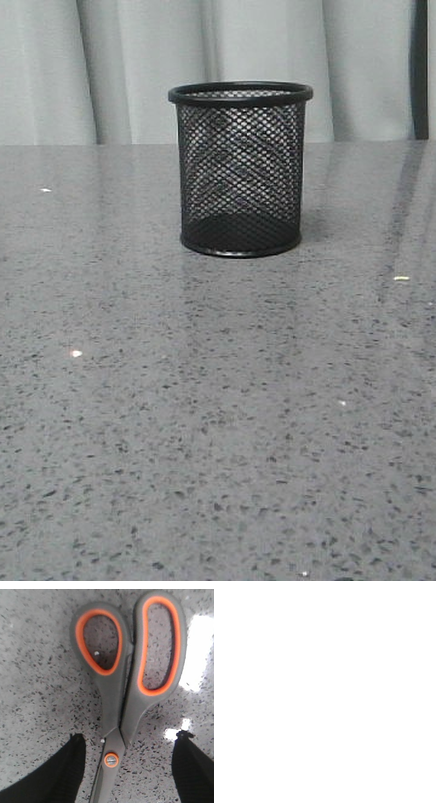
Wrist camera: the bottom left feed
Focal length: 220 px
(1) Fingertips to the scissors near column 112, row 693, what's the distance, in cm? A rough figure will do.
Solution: 5
